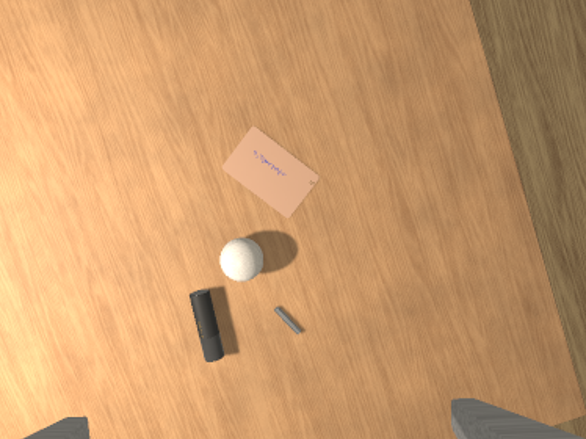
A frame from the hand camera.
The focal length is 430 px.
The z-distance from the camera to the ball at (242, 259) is 0.40 meters.
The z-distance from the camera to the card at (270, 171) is 0.43 meters.
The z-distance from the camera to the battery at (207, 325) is 0.42 meters.
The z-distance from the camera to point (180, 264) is 0.43 meters.
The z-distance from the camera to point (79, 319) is 0.42 meters.
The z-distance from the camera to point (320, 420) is 0.47 meters.
